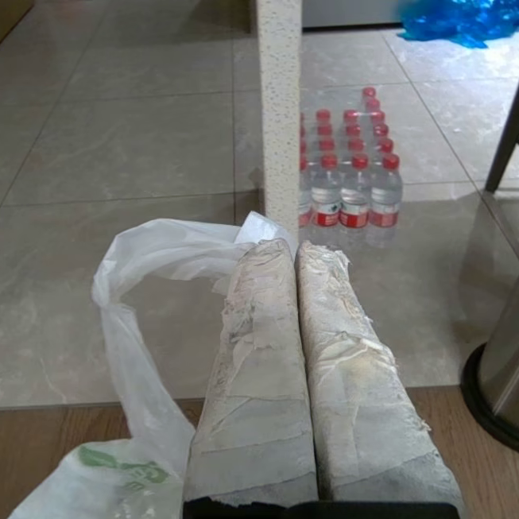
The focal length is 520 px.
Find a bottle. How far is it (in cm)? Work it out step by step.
Pixel: (389, 185)
Edge pixels: (384, 227), (389, 153)
Apparent size = √((389 − 384)² + (227 − 153)²) = 74 px
True size ≈ 15.2 cm
Depth = focal length × true size ÷ apparent size = 520 × 15.2 ÷ 74 = 106.8 cm
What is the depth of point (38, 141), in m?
1.57
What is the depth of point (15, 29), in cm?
235.6
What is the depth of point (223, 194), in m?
1.31
